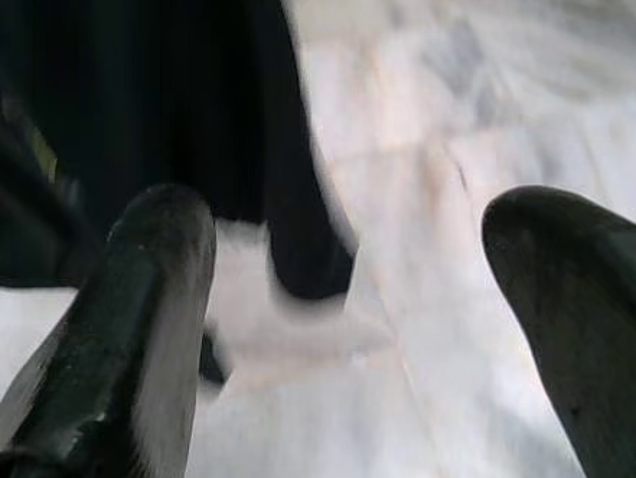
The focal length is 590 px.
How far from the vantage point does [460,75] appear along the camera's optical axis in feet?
3.63

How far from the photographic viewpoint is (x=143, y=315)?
62 millimetres

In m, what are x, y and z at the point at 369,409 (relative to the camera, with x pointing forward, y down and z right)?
(0.794, 0.229, 0.070)

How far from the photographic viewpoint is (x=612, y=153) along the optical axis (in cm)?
100.5

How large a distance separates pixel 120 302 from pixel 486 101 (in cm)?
108.7

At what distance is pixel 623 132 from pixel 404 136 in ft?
1.22

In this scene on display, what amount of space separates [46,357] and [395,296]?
828 mm

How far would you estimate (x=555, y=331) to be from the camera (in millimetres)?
83

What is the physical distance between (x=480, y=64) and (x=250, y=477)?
0.83 metres

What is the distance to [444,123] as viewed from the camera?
3.421ft

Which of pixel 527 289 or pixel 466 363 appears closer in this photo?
pixel 527 289

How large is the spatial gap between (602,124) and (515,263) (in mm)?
1070

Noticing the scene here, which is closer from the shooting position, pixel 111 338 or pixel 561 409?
pixel 111 338

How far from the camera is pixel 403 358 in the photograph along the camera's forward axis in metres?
0.83

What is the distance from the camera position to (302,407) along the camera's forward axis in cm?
79.4

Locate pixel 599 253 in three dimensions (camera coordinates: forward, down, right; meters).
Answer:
(0.072, 0.002, 0.034)

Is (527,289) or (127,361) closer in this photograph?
(127,361)

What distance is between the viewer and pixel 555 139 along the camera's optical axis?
1023mm

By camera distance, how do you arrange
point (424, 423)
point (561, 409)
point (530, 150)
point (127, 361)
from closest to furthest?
point (127, 361) → point (561, 409) → point (424, 423) → point (530, 150)

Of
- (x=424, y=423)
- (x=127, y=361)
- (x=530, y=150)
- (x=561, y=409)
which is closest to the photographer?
(x=127, y=361)

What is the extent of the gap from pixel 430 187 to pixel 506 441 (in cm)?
40.5

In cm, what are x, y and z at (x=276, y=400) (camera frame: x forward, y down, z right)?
(79.9, 22.1, -5.7)

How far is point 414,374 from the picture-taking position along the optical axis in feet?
2.67
